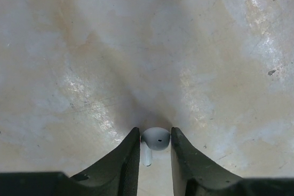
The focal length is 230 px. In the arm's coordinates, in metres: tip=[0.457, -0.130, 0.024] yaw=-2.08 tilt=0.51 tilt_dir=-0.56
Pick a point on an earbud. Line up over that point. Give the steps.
Earbud: at (155, 138)
Going straight down, the gripper lands at: (155, 132)
Offset right in the image ≈ 0.000 m
Offset up in the image ≈ -0.004 m
Image right, in the arm's axes = (cos(yaw), sin(yaw)) = (cos(-2.08), sin(-2.08)) = (-0.487, -0.873)
Image up, in the arm's axes = (-sin(yaw), cos(yaw)) = (0.873, -0.487)
Move = offset right × image right + offset up × image up = 0.000 × (-0.487, -0.873) + (-0.004) × (0.873, -0.487) = (-0.003, 0.002) m
Target = tip + move = (0.457, -0.130) + (-0.003, 0.002) = (0.454, -0.128) m
Length of the move = √((-0.003)² + 0.002²) = 0.004 m
Lined up already (within 0.02 m)? 0.004 < 0.02, so yes
